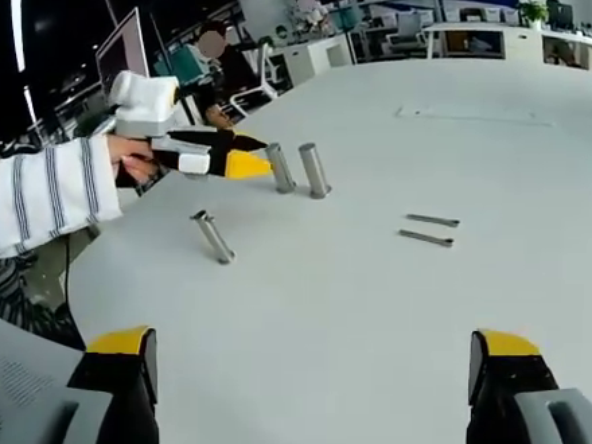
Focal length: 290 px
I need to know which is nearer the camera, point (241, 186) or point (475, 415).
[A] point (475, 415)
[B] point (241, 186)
A
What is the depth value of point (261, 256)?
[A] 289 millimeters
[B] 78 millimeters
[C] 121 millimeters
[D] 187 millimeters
A
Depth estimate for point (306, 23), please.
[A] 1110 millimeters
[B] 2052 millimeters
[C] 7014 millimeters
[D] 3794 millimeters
D
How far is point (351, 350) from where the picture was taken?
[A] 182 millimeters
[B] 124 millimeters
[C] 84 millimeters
A
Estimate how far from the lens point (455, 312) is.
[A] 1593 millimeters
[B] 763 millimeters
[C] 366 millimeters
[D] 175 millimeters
D
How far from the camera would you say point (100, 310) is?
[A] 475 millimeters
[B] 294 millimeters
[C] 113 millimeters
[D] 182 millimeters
B
